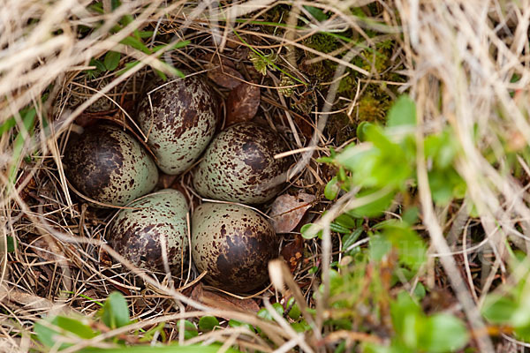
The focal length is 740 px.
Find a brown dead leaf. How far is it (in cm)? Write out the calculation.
Position in the image: (223, 301)
Edge pixels: (192, 293), (259, 310)
Apparent size = √((259 − 192)² + (310 − 293)²) = 69 px
Actual size ≈ 2.6 cm
Depth = focal length × actual size ÷ apparent size = 740 × 2.6 ÷ 69 = 27.9 cm
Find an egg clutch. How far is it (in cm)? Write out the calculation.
Position in the image: (169, 208)
Edge pixels: (94, 125), (276, 251)
Apparent size = √((276 − 94)² + (251 − 125)²) = 221 px
Actual size ≈ 8.4 cm
Depth = focal length × actual size ÷ apparent size = 740 × 8.4 ÷ 221 = 28.1 cm
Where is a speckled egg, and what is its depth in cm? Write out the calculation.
Position in the image: (178, 122)
Edge pixels: (168, 173), (188, 77)
Apparent size = √((188 − 168)² + (173 − 77)²) = 98 px
Actual size ≈ 3.8 cm
Depth = focal length × actual size ÷ apparent size = 740 × 3.8 ÷ 98 = 28.7 cm
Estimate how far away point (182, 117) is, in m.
0.28
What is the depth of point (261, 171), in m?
0.28
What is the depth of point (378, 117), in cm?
25.0
